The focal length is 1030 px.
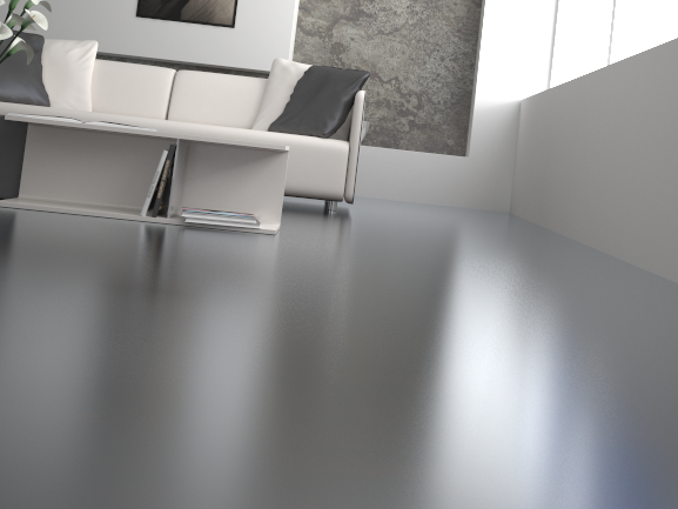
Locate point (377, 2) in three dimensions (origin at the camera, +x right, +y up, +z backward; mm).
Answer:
(297, 1983, -8035)

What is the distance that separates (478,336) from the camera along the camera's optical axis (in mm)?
1953

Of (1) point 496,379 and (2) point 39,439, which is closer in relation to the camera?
(2) point 39,439

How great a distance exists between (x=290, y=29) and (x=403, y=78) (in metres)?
0.98

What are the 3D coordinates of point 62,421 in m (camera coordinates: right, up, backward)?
(-0.29, -0.17, -1.15)

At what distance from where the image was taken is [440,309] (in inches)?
88.9

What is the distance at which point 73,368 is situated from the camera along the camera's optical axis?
1.40 m

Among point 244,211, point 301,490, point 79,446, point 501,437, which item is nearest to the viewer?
point 301,490

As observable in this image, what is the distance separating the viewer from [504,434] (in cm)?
126

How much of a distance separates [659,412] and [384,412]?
1.37ft

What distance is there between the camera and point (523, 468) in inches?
44.5

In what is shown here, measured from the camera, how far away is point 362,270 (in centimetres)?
285

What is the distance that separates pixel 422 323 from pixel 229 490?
1094 mm

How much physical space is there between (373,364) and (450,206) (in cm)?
635

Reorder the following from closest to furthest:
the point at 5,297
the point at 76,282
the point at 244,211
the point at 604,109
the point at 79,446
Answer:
the point at 79,446 < the point at 5,297 < the point at 76,282 < the point at 244,211 < the point at 604,109

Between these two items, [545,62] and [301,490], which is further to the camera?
[545,62]

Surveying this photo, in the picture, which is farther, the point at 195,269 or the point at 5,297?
the point at 195,269

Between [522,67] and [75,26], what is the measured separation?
341cm

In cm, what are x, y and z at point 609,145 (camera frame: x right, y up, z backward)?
(123, 49, -463)

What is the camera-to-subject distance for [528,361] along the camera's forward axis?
175 centimetres

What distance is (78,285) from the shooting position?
210 cm

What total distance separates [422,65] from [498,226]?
263cm

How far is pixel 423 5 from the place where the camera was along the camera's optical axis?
26.3ft
